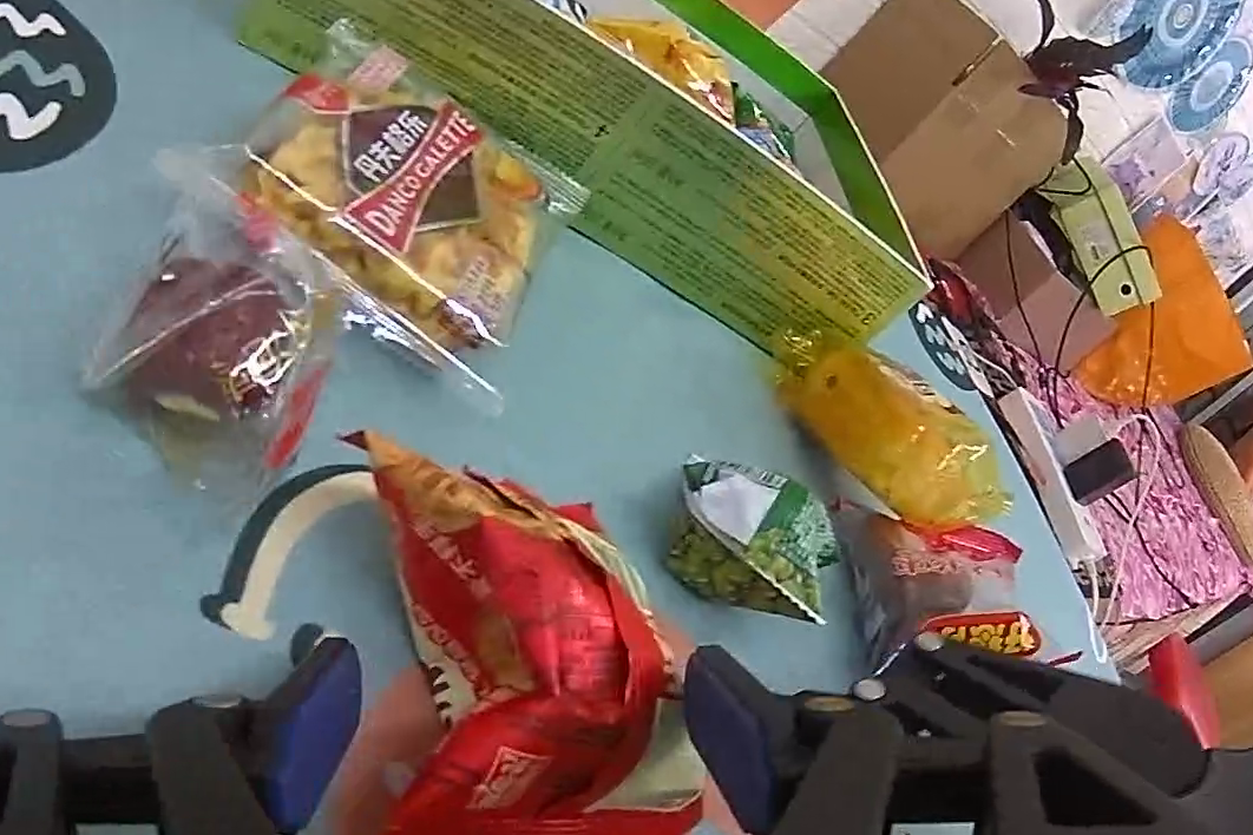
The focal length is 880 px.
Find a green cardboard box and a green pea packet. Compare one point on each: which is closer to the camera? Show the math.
Green cardboard box: at (572, 97), depth ~ 27.8 cm
Green pea packet: at (752, 551), depth ~ 22.0 cm
Depths: 22.0 < 27.8
Closer: green pea packet
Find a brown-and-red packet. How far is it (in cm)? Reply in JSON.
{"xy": [933, 579], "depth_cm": 25.9}
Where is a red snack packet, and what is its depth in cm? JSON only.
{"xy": [537, 675], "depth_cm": 13.8}
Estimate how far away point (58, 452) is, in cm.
15.9
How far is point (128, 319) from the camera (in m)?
0.17
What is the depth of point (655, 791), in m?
0.15
